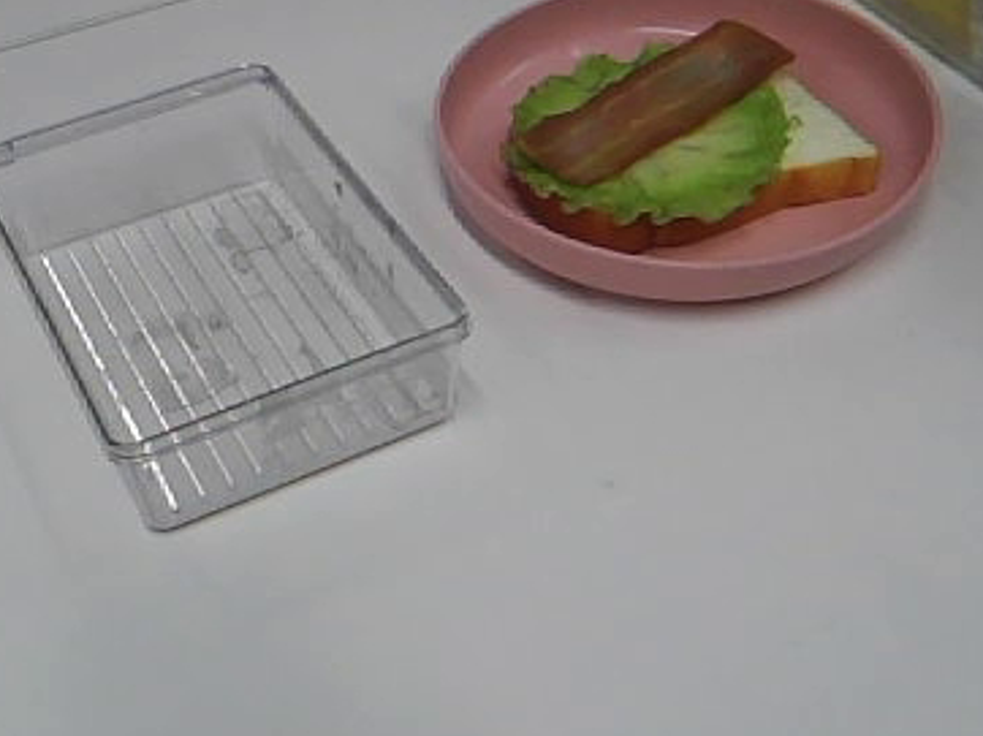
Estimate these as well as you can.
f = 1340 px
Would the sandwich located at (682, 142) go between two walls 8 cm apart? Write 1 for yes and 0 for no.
0

